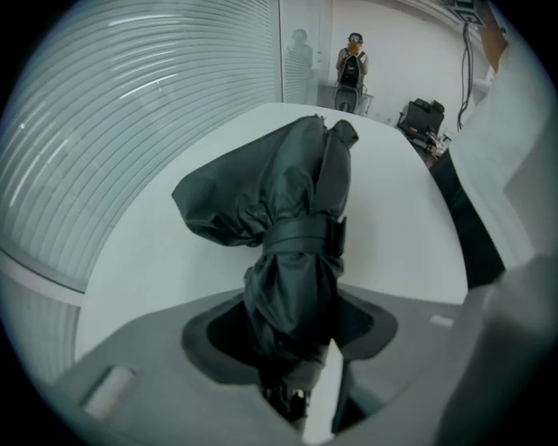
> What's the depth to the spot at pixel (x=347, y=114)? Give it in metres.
0.452m
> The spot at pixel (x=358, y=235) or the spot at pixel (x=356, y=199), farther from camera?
The spot at pixel (x=356, y=199)
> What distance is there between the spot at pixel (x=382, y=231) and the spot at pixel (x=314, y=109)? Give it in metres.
0.593m
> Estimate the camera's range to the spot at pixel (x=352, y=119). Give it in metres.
0.422m
